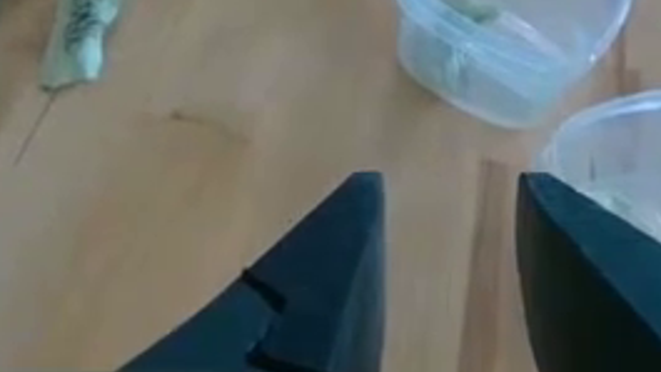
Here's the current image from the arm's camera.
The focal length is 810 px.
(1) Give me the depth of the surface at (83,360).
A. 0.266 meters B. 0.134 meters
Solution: A
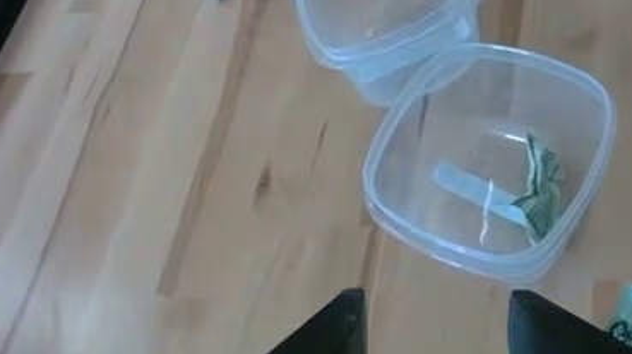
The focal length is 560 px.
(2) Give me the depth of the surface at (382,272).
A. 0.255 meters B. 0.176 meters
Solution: A
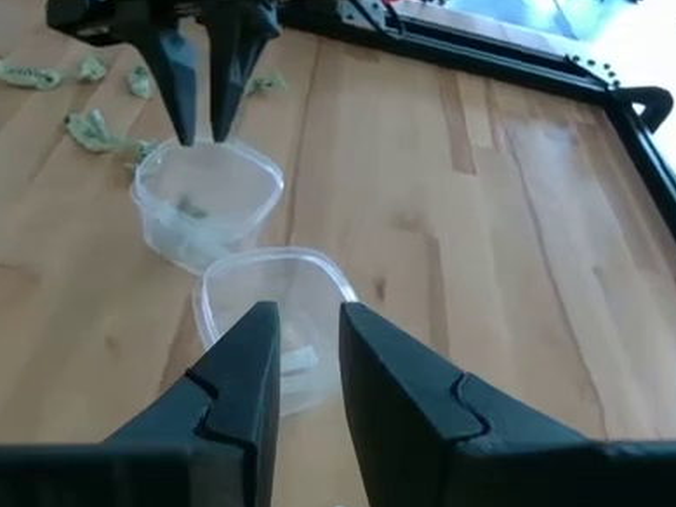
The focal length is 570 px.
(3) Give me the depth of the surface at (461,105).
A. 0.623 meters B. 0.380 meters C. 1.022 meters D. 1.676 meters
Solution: A
